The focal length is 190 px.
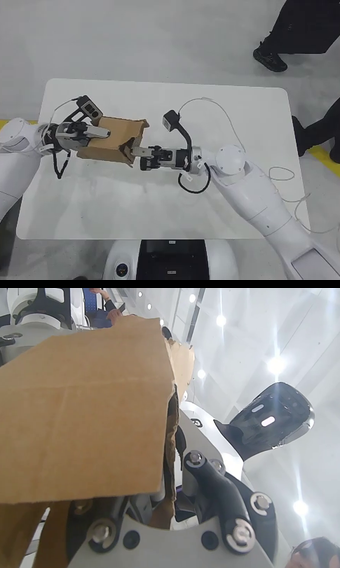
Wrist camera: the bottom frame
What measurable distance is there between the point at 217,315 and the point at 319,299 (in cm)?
223.6

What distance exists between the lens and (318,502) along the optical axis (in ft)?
11.433

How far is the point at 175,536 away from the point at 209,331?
550.1 centimetres

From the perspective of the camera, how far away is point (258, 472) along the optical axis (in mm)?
4385

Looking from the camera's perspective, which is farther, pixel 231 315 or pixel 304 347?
pixel 231 315

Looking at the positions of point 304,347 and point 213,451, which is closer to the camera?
point 213,451

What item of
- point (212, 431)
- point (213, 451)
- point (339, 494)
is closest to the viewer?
point (213, 451)

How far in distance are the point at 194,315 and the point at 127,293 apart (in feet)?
10.110

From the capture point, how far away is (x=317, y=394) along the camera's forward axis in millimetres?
3315

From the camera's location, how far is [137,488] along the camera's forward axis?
2.30 inches

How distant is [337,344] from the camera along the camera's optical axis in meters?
2.929

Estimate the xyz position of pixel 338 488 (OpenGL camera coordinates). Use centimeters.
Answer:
(301.4, -110.4, -318.1)

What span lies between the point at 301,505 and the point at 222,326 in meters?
4.427

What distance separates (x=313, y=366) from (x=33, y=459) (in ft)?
14.652

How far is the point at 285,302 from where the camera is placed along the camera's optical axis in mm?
3269

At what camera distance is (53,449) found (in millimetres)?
63

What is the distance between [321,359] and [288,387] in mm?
3847

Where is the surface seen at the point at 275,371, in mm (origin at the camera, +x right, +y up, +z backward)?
(2325, 1223, -3843)

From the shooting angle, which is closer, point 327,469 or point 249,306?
point 327,469

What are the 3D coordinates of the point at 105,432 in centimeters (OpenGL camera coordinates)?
(-2.3, -0.1, -6.7)

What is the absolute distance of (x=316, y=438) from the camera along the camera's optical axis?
336.4 cm

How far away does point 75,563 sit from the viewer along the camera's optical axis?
0.055 m

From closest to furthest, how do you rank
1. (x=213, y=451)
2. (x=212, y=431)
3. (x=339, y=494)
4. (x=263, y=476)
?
1. (x=213, y=451)
2. (x=212, y=431)
3. (x=339, y=494)
4. (x=263, y=476)
